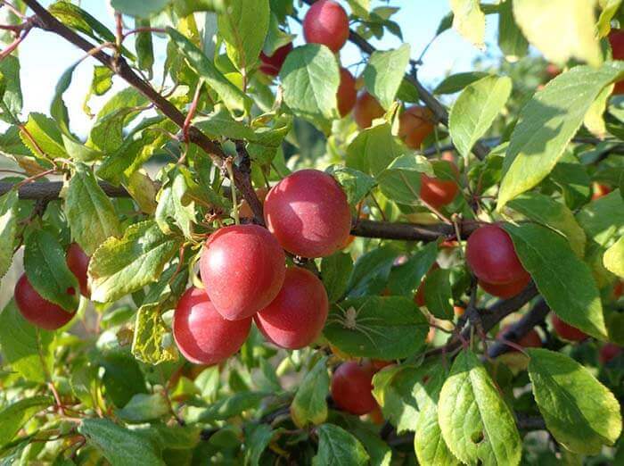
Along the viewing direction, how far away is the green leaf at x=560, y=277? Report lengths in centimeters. Somewhere near 37.0 cm.
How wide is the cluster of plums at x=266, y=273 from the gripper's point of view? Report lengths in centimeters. My estimate is 4.9 cm.
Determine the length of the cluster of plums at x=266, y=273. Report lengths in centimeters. close to 7.9 cm
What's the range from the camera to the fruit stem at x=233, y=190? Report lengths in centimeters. The fruit stem at x=233, y=190 sits about 34.6 cm away.
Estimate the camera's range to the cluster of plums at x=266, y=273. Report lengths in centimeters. It's roughly 32.9 cm from the lens.
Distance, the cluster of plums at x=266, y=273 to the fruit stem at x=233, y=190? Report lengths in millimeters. Straight line: 35 mm.
